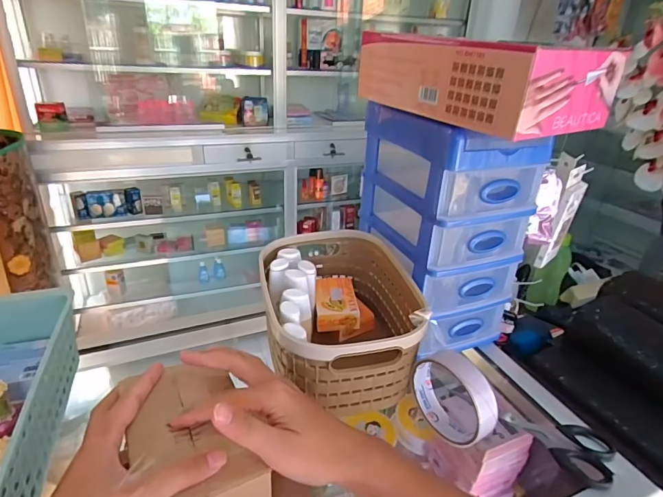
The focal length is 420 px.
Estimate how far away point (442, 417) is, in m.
0.389
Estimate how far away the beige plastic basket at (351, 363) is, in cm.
48.6
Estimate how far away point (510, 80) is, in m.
0.387
